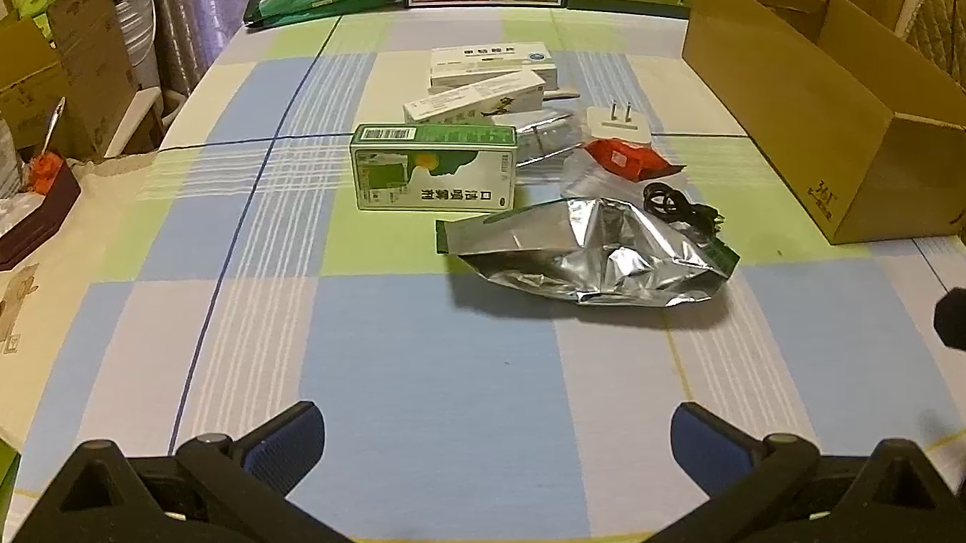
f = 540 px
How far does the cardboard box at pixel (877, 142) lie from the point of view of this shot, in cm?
31.1 centimeters.
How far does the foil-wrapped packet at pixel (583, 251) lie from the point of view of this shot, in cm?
31.1 centimeters.
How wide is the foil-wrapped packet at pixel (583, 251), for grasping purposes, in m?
0.064 meters.
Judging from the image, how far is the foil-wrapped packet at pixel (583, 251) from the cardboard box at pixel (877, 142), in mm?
243 millimeters.
